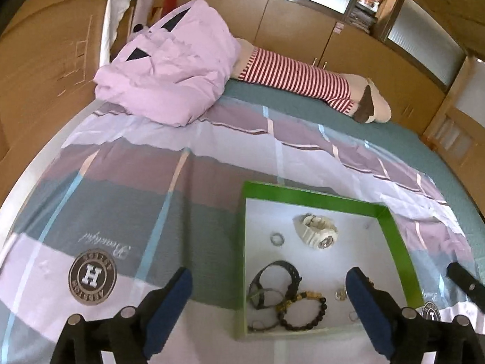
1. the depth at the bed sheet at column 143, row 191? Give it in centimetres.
About 31.0 centimetres.
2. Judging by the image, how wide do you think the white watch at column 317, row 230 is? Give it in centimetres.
My estimate is 6.3 centimetres.
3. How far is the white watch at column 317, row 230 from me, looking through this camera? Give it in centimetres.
It's 32.0 centimetres away.
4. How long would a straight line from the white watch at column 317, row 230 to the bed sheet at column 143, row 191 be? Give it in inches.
~11.3 inches
